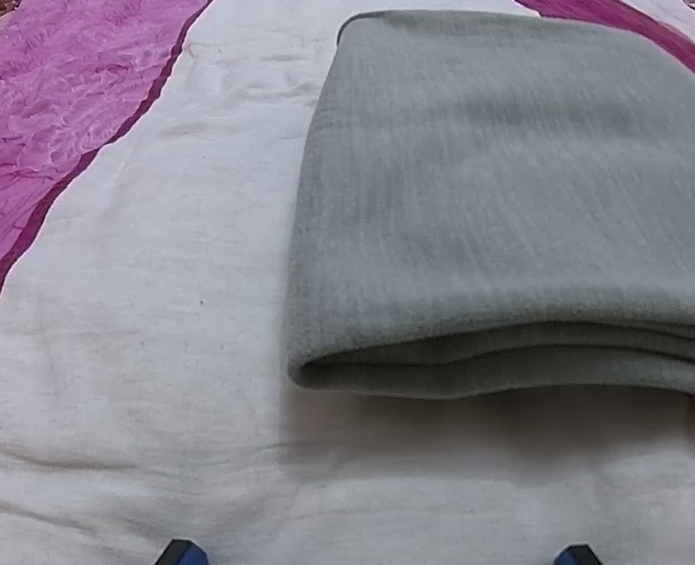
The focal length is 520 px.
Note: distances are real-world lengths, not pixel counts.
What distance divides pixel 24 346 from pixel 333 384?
9.8 centimetres

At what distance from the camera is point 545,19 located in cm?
20.3

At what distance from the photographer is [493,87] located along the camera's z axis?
16.6cm

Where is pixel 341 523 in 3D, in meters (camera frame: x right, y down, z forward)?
(-0.002, 0.047, 0.095)

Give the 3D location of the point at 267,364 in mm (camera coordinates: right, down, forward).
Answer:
(-20, 20, 126)

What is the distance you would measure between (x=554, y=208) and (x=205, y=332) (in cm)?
9.5

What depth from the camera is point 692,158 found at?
5.50 inches

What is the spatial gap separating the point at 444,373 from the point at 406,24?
17.2cm

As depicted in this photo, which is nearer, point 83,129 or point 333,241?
point 333,241

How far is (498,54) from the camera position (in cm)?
18.4

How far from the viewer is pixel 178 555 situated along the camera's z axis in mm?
86

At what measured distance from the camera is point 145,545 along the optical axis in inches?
3.59

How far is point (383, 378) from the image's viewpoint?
10.5 cm

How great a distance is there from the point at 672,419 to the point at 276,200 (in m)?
0.143

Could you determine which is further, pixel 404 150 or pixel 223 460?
pixel 404 150

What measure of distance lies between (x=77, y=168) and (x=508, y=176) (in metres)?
0.190

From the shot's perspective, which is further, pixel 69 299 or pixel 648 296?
pixel 69 299

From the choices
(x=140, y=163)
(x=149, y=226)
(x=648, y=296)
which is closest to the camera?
(x=648, y=296)

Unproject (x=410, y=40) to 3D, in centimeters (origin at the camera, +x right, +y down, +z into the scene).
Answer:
(2.4, -10.2, 19.9)

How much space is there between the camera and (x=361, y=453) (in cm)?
10.8

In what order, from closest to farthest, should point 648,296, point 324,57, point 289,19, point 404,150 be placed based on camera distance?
point 648,296 → point 404,150 → point 324,57 → point 289,19

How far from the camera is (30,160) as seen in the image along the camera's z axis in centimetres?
24.2

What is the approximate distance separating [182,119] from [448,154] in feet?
0.519
